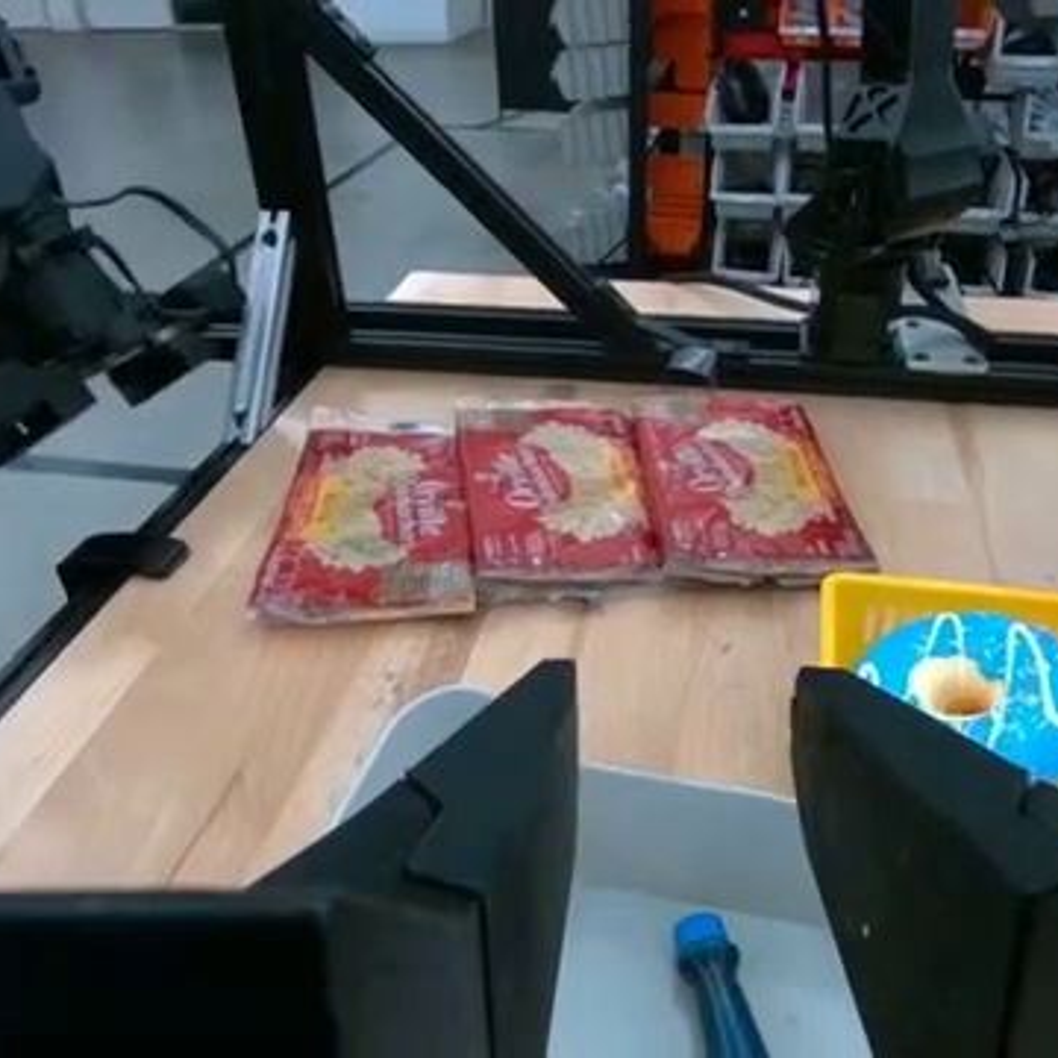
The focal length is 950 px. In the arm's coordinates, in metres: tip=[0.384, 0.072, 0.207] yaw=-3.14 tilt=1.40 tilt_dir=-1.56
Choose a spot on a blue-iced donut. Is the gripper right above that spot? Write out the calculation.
Blue-iced donut: at (974, 665)
Going straight down, the gripper lands: below the picture
Gap right in the picture: about 0.114 m
Gap up in the picture: about 0.168 m
Picture right, in the arm's axes = (cos(yaw), sin(yaw)) = (cos(-3.14), sin(-3.14)) = (-1.000, -0.002)
Picture up, in the arm's axes = (-sin(yaw), cos(yaw)) = (0.002, -1.000)
Move = gap right * picture right + gap up * picture up = 0.114 * (-1.000, -0.002) + 0.168 * (0.002, -1.000) = (-0.114, -0.168) m
New position = tip + move = (0.384, 0.072) + (-0.114, -0.168) = (0.270, -0.096) m
Distance to move = sqrt((-0.114)^2 + (-0.168)^2) = 0.203 m
Lined up (within 0.02 m)? 0.203 >= 0.02, so no
